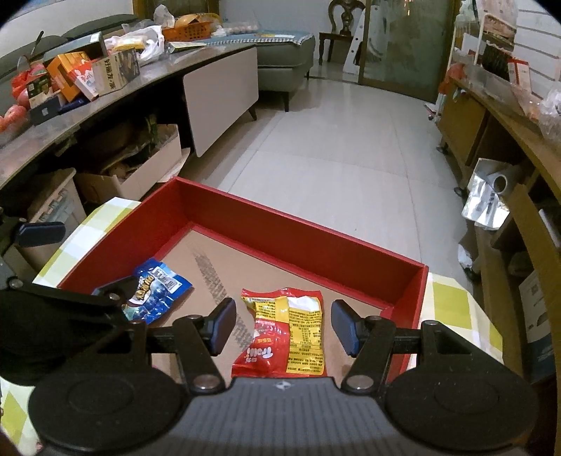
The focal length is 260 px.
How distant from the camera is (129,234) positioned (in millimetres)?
242

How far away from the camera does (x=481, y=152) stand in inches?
26.00

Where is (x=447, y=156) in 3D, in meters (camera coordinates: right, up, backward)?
(0.796, 0.425, -1.024)

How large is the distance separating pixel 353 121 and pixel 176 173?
0.973 metres

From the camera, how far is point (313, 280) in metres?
0.265

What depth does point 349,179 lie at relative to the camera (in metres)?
0.848

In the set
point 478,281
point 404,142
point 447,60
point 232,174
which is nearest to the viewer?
point 478,281

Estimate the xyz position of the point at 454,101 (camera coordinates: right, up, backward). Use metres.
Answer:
(0.711, 0.592, -0.777)

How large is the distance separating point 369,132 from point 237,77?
66.0 centimetres

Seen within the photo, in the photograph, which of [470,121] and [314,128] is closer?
[470,121]

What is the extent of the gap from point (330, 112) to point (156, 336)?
143.5 centimetres

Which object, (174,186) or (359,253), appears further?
(174,186)

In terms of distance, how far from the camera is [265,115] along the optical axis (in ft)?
3.967

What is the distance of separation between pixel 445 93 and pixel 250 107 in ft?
3.490

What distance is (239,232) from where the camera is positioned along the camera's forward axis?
0.285 metres

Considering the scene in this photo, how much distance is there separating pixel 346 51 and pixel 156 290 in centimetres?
311.5

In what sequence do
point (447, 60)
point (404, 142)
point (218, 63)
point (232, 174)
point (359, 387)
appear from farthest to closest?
point (447, 60), point (404, 142), point (232, 174), point (218, 63), point (359, 387)

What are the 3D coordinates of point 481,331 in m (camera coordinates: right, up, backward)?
(0.232, -0.101, -0.226)

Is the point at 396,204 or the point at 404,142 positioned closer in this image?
the point at 396,204

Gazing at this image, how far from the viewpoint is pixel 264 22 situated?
7.607 feet

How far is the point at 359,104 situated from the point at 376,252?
155.0 centimetres

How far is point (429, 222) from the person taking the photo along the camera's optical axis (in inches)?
28.28

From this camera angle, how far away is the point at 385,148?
3.353 ft
